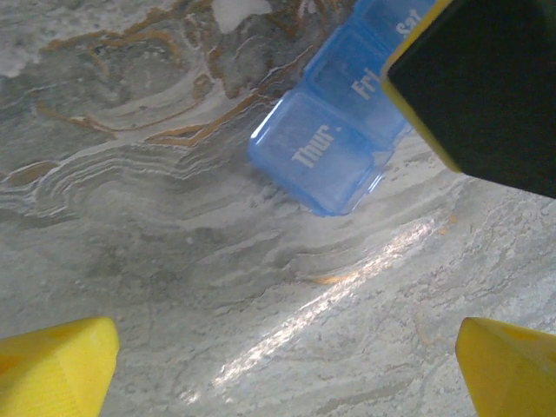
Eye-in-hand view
foreground pick, the spot at column 20, row 354 vs the spot at column 526, row 281 - The spot at column 20, row 354
foreground pick, the spot at column 539, row 325 vs the spot at column 395, row 73 - The spot at column 395, row 73
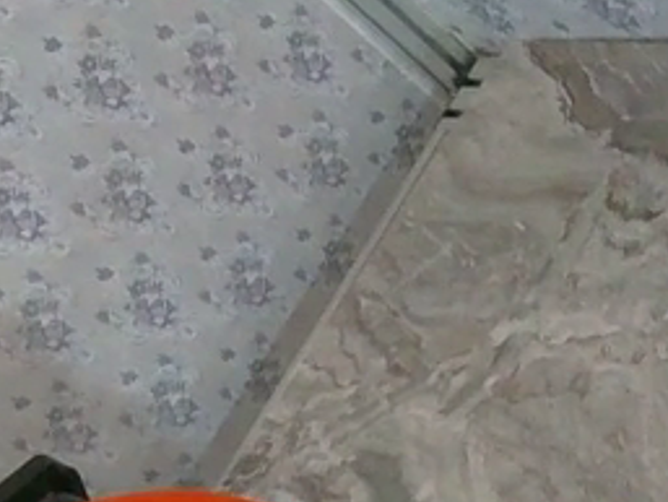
foreground pick, the spot at column 302, row 42 vs the spot at column 580, row 144 - The spot at column 580, row 144
foreground pick, the spot at column 123, row 165 vs the spot at column 658, row 282 - The spot at column 658, row 282
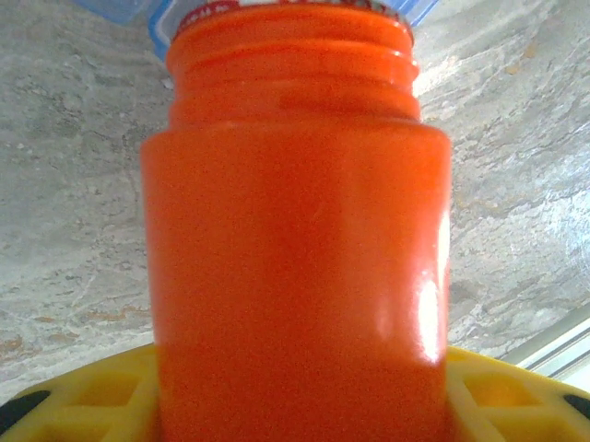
foreground pick, the spot at column 552, row 198 vs the spot at column 78, row 256 - The spot at column 78, row 256
foreground pick, the spot at column 63, row 25 vs the spot at column 382, row 263 - The spot at column 382, row 263
